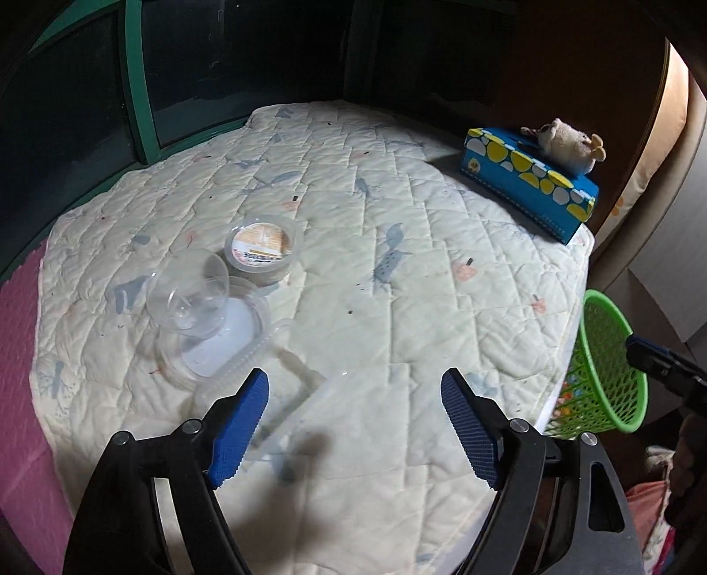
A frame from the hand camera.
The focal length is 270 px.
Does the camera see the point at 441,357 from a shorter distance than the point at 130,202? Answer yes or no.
yes
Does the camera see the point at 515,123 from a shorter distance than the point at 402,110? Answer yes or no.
yes
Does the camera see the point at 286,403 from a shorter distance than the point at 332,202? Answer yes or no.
yes
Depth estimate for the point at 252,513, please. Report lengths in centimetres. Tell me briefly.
Maybe 12.4 cm.
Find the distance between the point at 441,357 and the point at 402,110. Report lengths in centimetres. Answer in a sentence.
That's roughly 76.2 cm.
